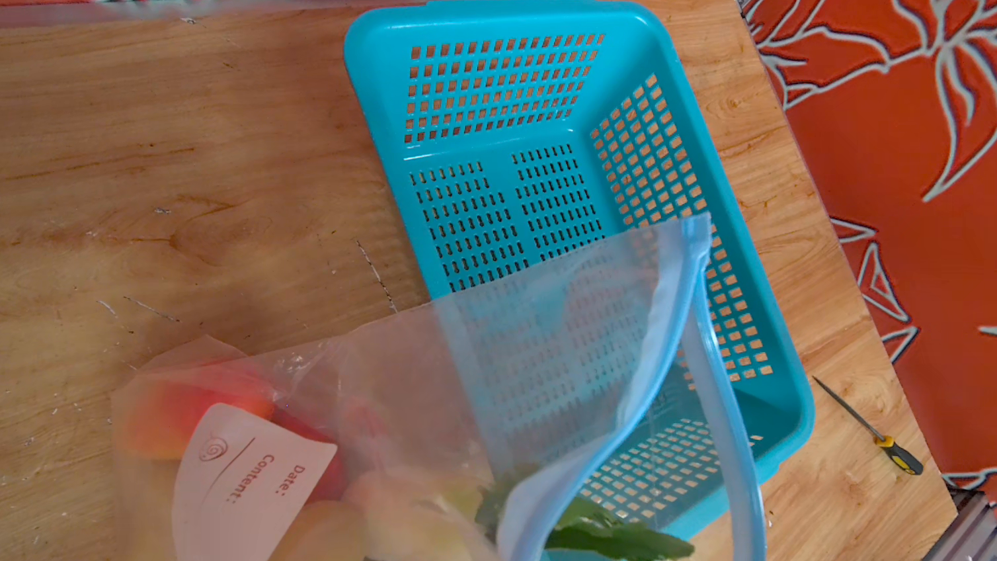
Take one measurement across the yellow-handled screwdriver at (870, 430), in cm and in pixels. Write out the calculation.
Physical size ≈ 17.3 cm
Opposite edges: (815, 381), (920, 474)
Size in the image = √((920 - 815)² + (474 - 381)²) = 140 px
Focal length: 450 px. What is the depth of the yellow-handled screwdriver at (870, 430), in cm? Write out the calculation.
Distance from the camera = focal length × physical size / size in the image = 450 × 17.3 / 140 = 55.6 cm
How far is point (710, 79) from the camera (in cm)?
53.8
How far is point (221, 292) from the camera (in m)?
0.306
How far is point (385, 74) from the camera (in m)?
0.295
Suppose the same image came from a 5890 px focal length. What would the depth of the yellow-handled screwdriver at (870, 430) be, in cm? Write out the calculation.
Distance from the camera = focal length × physical size / size in the image = 5890 × 17.3 / 140 = 727.8 cm
